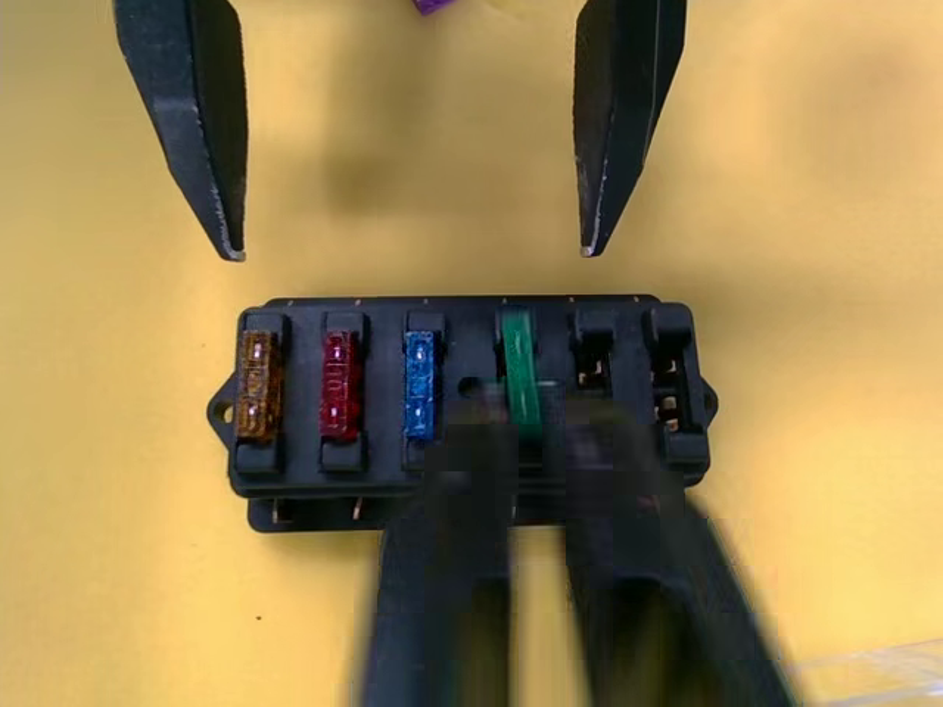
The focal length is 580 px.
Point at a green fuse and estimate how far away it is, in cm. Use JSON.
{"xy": [516, 323], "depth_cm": 10.6}
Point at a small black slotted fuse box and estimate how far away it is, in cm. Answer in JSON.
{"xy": [339, 394], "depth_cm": 10.1}
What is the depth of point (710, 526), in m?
0.07
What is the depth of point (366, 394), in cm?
10.7
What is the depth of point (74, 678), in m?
0.12
